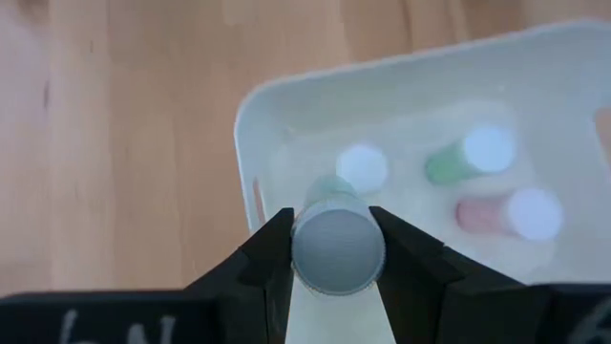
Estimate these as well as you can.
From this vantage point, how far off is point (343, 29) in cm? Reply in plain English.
Around 23.8 centimetres.

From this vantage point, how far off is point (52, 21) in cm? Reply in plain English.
Around 25.0 centimetres.

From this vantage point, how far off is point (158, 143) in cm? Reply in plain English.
Around 22.8 centimetres.

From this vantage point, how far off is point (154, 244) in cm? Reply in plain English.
Around 21.6 centimetres.

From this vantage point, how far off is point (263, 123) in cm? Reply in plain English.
Around 16.5 centimetres.

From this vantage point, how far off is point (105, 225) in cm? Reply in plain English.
Around 21.9 centimetres.

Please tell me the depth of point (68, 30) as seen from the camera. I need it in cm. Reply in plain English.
Approximately 24.8 centimetres.

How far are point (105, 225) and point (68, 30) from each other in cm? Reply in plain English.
About 16.3 centimetres, straight-line.

